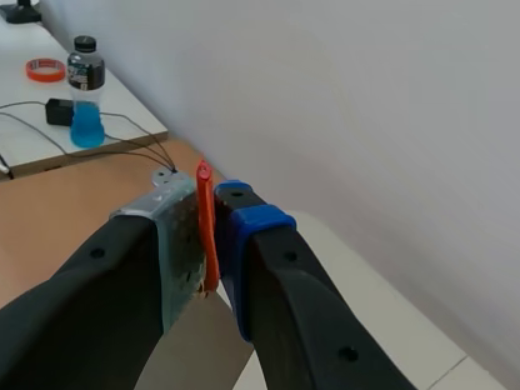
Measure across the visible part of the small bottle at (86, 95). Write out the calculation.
Real size ≈ 22.5 cm
Endpoints: (86, 36), (86, 148)
Size in pixels = 148 - 36 = 112 px
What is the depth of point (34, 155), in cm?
93.9
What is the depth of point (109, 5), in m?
1.20
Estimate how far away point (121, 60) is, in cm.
122.8
